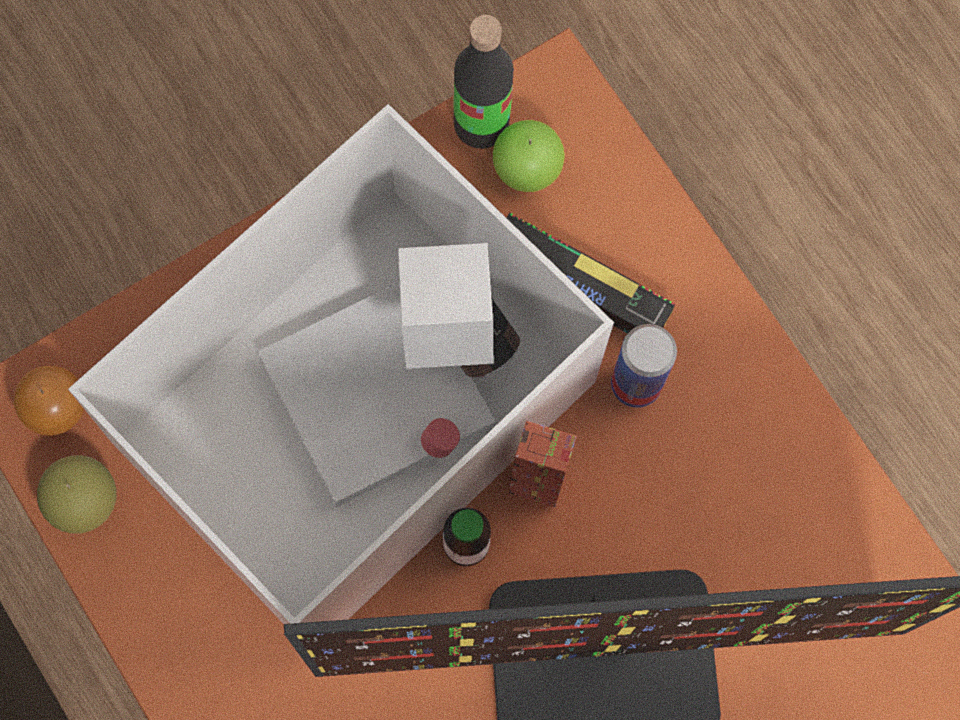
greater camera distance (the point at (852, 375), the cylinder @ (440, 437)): the point at (852, 375)
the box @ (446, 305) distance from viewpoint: 6 ft
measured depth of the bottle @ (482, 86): 6 ft
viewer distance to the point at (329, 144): 9 ft
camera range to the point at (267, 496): 6 ft
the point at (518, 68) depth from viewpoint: 7 ft
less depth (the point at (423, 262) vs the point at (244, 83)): the point at (423, 262)
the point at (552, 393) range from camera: 6 ft
